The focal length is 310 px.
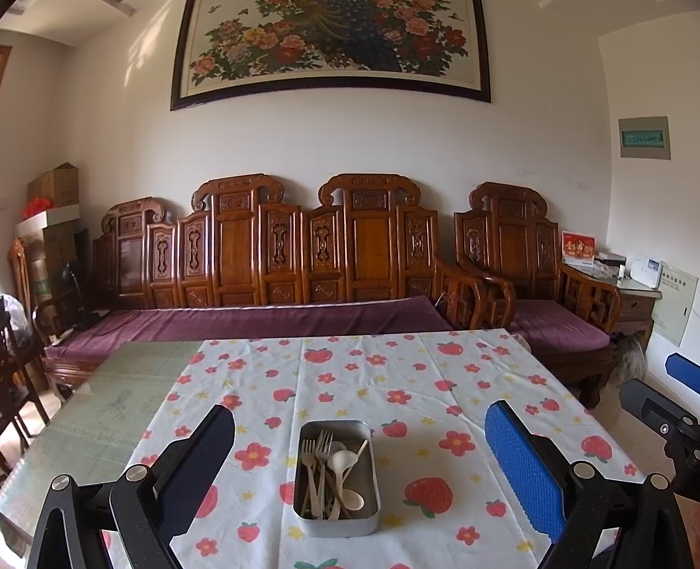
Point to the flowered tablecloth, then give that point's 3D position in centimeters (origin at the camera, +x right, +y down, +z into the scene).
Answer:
[438,394], at (20.4, 25.1, 67.1)

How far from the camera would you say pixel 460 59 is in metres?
1.377

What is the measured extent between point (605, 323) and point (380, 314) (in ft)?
3.833

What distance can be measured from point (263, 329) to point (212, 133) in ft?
3.713

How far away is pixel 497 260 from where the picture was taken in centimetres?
160.5

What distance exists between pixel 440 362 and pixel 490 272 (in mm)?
998

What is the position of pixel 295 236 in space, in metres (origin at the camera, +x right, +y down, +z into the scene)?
(-0.280, -0.247, 1.575)

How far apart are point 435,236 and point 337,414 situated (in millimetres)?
1211

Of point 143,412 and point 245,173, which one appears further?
point 245,173

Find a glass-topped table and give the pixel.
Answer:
(106,405)

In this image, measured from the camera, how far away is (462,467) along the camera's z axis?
1.488 ft

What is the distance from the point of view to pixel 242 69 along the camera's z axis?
53.75 inches

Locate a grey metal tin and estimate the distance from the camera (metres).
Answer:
(338, 523), 0.322 metres

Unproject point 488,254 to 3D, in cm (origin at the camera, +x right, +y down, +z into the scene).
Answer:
(75.8, -17.6, 160.4)

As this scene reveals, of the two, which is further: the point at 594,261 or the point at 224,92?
the point at 594,261

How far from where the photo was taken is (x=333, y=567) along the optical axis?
288 millimetres

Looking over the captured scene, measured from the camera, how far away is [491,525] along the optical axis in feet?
1.080

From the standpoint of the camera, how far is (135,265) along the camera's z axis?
155.2cm

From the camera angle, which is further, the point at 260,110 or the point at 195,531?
the point at 260,110

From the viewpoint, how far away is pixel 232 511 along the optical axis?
14.55 inches
